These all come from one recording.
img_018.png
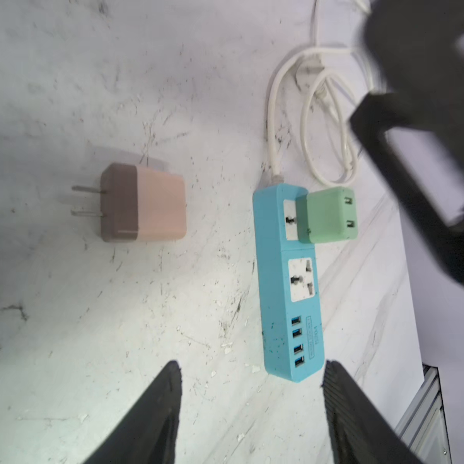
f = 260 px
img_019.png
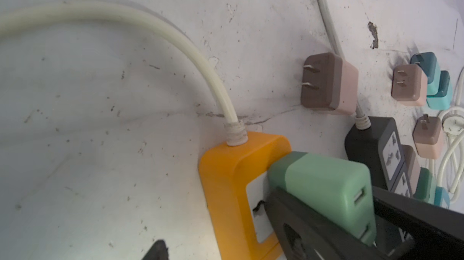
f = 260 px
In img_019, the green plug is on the right.
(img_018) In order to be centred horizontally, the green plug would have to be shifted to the left.
